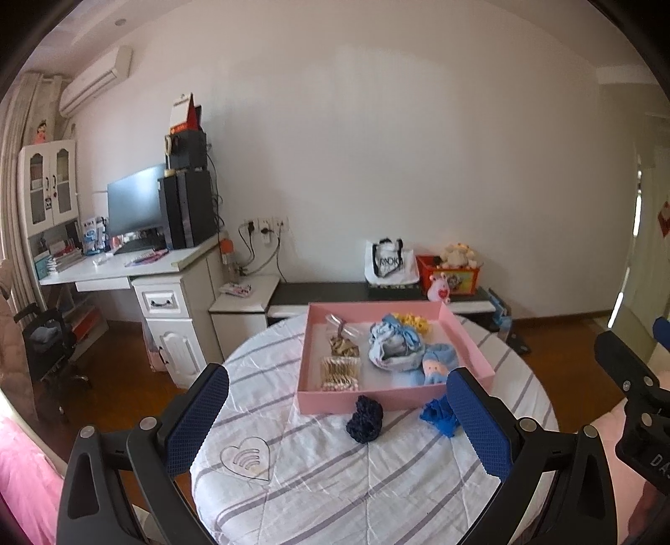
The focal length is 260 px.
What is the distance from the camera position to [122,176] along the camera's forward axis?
1619 mm

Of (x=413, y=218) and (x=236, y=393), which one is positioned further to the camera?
(x=413, y=218)

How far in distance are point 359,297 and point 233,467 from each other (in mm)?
1310

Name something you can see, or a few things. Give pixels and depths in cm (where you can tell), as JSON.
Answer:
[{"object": "white desk", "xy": [126, 268]}, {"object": "bright blue cloth", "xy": [438, 415]}, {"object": "blue doll hat", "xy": [436, 367]}, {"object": "pink tray", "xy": [379, 398]}, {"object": "dark navy scrunchie", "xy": [364, 419]}, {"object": "low dark bench", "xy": [377, 294], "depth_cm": 161.2}]

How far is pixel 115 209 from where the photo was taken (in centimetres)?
164.1

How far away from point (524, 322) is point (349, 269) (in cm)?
159.0

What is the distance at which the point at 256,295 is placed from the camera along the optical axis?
164.2 centimetres

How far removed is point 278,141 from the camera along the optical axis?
1.483 meters

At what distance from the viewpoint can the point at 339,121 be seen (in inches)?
55.53

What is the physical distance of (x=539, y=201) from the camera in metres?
1.458

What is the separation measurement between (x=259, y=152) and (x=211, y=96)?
627mm

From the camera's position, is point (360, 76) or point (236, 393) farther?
point (360, 76)

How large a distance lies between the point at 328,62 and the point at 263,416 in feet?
6.165

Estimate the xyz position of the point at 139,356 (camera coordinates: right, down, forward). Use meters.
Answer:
(-1.793, 0.601, 1.905)

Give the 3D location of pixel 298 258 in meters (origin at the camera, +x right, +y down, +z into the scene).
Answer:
(-0.244, -0.225, 1.807)

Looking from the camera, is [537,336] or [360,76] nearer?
[360,76]

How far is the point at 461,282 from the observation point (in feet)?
5.396

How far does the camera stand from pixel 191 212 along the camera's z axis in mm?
1371
